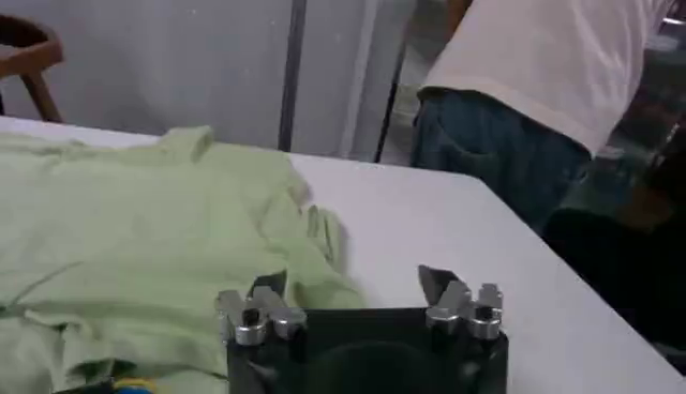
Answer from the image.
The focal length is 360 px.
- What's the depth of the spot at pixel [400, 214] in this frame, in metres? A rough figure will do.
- It's about 0.41 m away.
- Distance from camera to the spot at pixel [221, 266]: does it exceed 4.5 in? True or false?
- True.
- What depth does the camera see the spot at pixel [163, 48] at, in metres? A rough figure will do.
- I'd estimate 1.52 m.
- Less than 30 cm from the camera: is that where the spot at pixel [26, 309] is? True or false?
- True.
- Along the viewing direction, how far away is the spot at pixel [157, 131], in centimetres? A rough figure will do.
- It's about 168 cm away.
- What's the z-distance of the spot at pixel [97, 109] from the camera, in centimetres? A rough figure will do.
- Close to 161 cm.
